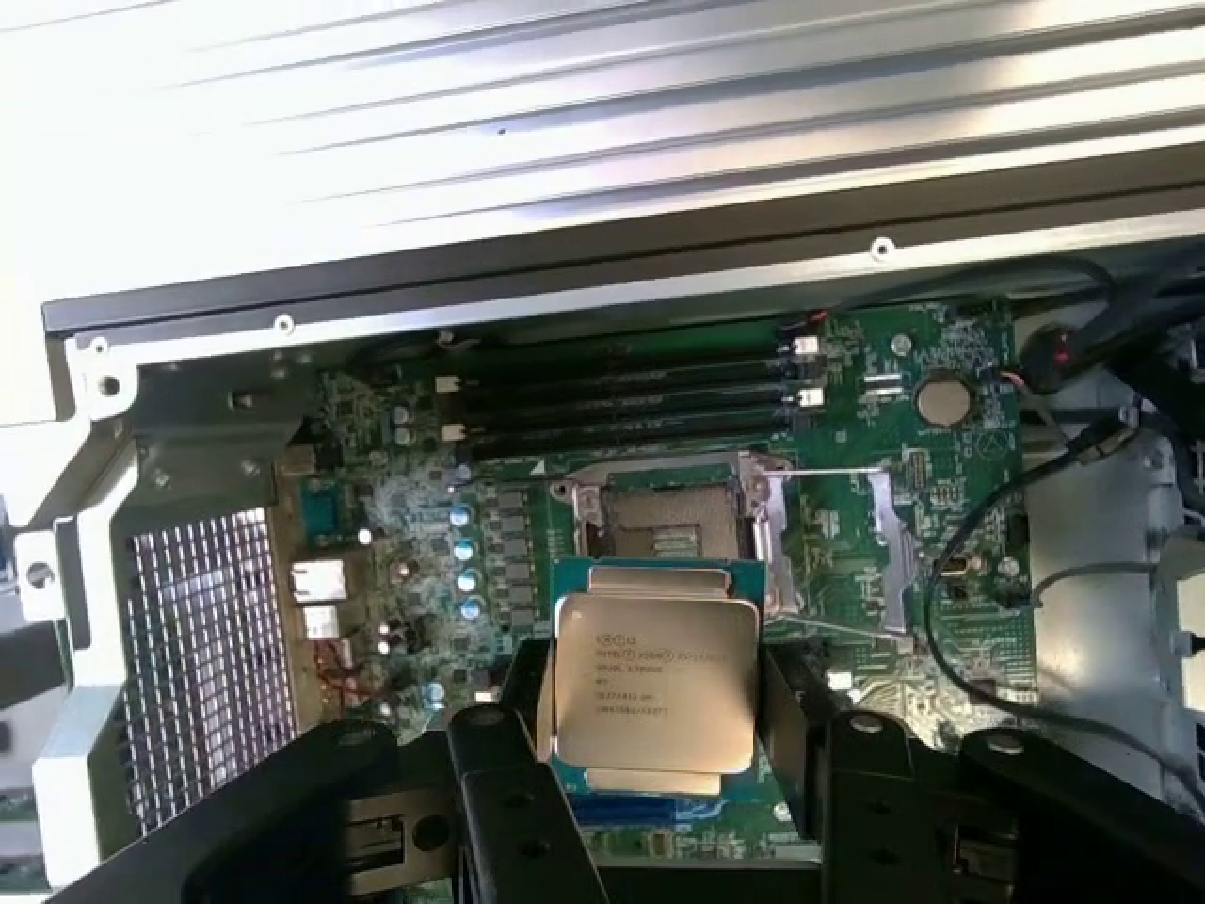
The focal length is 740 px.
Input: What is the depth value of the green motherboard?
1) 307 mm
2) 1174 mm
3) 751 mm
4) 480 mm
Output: 1)
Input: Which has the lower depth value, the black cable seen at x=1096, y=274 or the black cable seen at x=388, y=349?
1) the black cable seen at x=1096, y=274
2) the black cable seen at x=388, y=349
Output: 1)
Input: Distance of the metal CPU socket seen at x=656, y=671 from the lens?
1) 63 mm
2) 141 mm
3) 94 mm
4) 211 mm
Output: 2)
